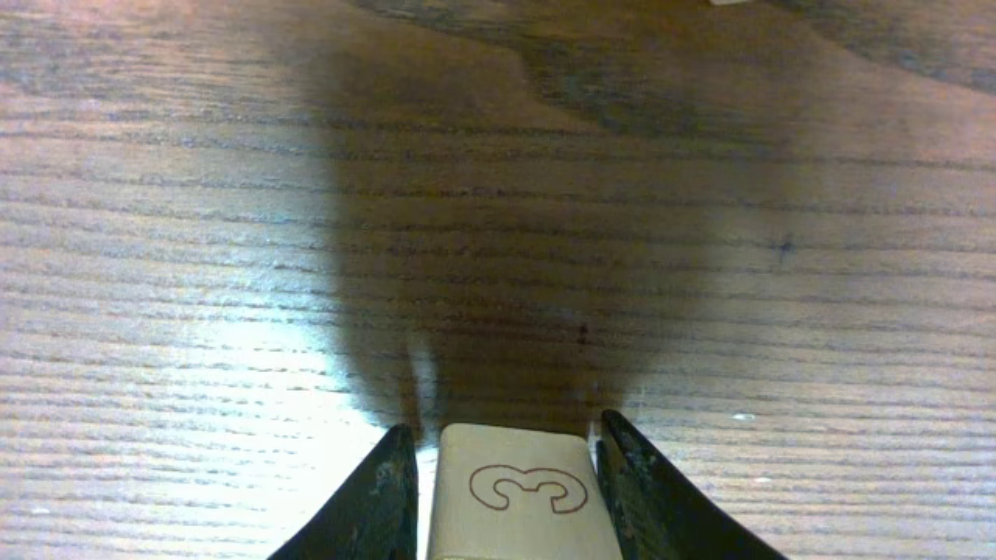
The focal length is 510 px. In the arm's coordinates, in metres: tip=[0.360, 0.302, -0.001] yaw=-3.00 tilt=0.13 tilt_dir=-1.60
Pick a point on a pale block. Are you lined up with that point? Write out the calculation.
Pale block: pixel (520, 511)
Going straight down, the gripper lands at: (491, 463)
Gap right in the picture ≈ 0.004 m
Gap up in the picture ≈ 0.002 m
Picture right, in the arm's axes = (cos(yaw), sin(yaw)) = (cos(-3.00), sin(-3.00)) = (-0.990, -0.141)
Picture up, in the arm's axes = (-sin(yaw), cos(yaw)) = (0.141, -0.990)
Move = gap right · picture right + gap up · picture up = 0.004 · (-0.990, -0.141) + 0.002 · (0.141, -0.990) = (-0.004, -0.003) m
New position = tip + move = (0.360, 0.302) + (-0.004, -0.003) = (0.356, 0.299) m
Length of the move = √((-0.004)² + (-0.003)²) = 0.005 m
Lined up (within 0.02 m)? 0.005 < 0.02, so yes
